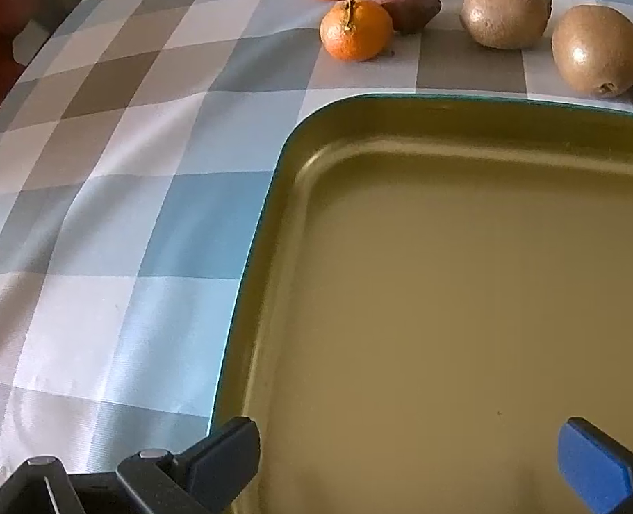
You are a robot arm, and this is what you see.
distance camera to the gold tin tray at (547,295) (mm) ... 199
the checked cloth at (82,239) depth value (mm) ... 270
the spot at pixel (409,318) depth from viewpoint (mm) ... 206
measured depth of the dark plum-like fruit at (408,7) (mm) ... 292
measured depth of the spot at pixel (5,71) (mm) ... 467
the spot at pixel (307,296) distance from viewpoint (mm) ... 219
